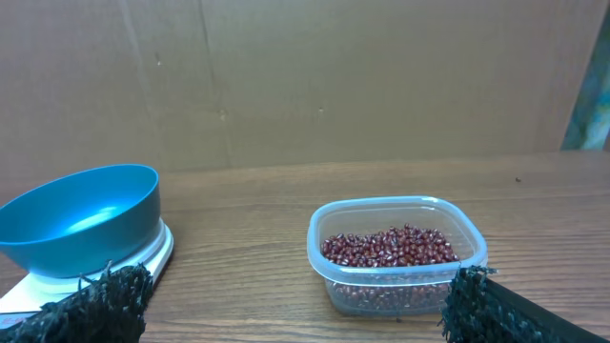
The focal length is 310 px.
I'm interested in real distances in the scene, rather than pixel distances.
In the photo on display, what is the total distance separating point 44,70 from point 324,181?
568 millimetres

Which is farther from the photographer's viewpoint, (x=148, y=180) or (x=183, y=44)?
(x=183, y=44)

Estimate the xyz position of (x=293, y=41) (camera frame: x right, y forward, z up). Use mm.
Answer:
(-16, 540, 225)

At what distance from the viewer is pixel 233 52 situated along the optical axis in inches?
21.76

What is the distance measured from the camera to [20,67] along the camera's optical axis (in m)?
0.579

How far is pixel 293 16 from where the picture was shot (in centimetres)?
52.3

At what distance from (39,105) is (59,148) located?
0.092 m

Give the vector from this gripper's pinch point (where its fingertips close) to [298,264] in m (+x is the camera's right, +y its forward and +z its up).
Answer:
(-0.004, 0.277, -0.079)

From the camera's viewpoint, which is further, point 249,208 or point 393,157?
point 393,157

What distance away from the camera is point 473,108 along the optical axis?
0.577 metres

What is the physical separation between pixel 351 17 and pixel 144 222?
444 millimetres

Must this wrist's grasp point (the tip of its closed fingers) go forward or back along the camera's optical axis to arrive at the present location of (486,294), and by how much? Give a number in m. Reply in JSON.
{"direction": "back", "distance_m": 0.017}

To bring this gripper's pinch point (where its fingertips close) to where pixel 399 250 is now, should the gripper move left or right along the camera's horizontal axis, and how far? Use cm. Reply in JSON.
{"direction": "right", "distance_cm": 9.8}

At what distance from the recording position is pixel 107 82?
1.920ft

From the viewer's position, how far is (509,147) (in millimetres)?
608

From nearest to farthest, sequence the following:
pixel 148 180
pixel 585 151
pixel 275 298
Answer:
pixel 275 298, pixel 148 180, pixel 585 151

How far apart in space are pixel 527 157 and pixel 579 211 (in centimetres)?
19.2

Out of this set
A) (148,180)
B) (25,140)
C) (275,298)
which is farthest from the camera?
(25,140)

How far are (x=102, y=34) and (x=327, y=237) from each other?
0.538 meters

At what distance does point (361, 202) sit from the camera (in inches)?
13.76

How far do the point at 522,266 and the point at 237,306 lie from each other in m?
0.315

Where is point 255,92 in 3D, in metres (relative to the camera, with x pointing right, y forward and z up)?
(-0.087, 0.582, 0.145)

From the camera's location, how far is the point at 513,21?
51.1 cm

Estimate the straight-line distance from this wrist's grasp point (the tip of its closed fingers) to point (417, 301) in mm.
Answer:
218

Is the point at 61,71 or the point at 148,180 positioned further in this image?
the point at 61,71

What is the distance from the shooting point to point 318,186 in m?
0.548

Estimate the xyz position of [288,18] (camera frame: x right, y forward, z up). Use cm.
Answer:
(-2.4, 52.4, 25.7)
